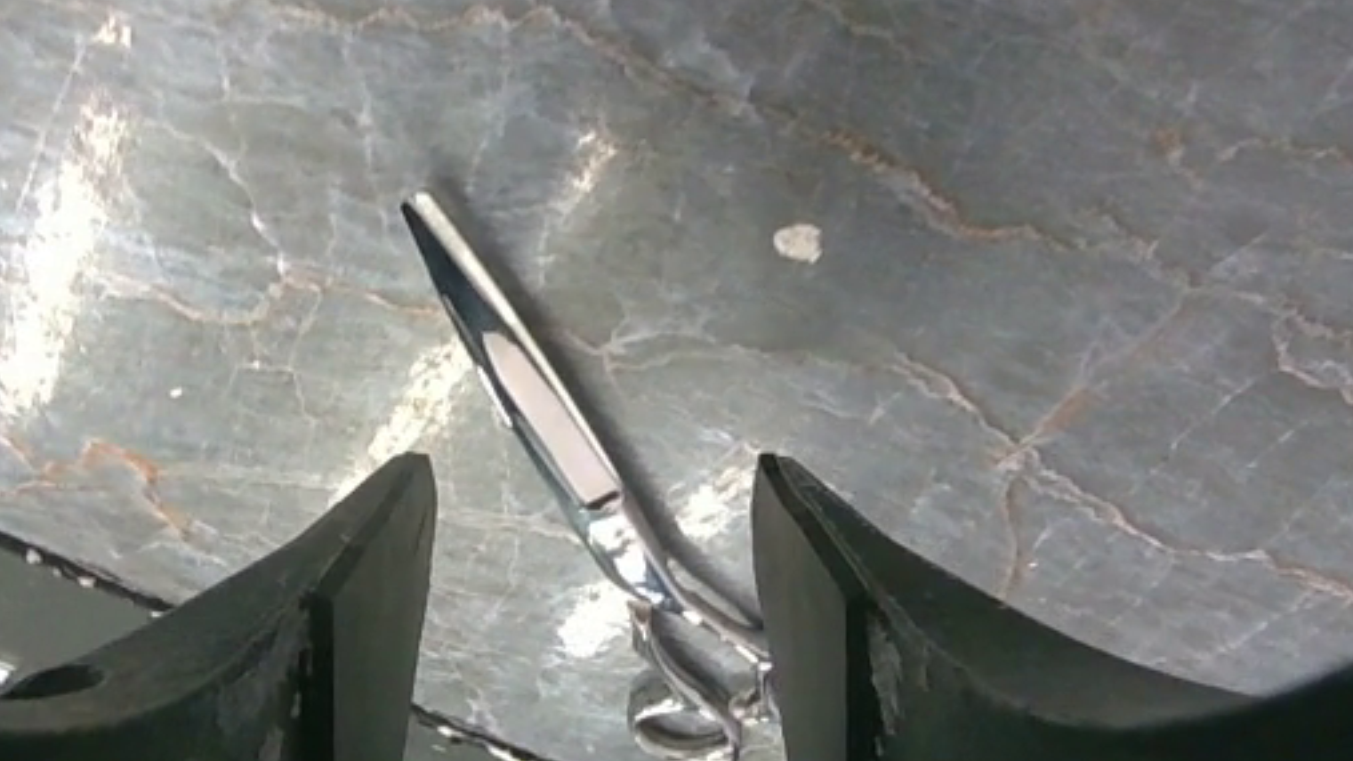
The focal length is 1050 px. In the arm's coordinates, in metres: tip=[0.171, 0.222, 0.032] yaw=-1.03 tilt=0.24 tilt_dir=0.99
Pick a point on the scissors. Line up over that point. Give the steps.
Scissors: pixel (692, 716)
Going straight down, the gripper lands at: (609, 371)
Error right in the picture: about 0.018 m
Error up in the picture: about -0.100 m
Picture right, in the arm's axes = (cos(yaw), sin(yaw)) = (cos(-1.03), sin(-1.03)) = (0.515, -0.857)
Picture up, in the arm's axes = (-sin(yaw), cos(yaw)) = (0.857, 0.515)
Move = error right * picture right + error up * picture up = 0.018 * (0.515, -0.857) + (-0.100) * (0.857, 0.515) = (-0.076, -0.067) m
New position = tip + move = (0.171, 0.222) + (-0.076, -0.067) = (0.095, 0.155) m
Length of the move = sqrt((-0.076)^2 + (-0.067)^2) = 0.101 m
Lined up before the move (within 0.02 m)? 0.101 >= 0.02, so no
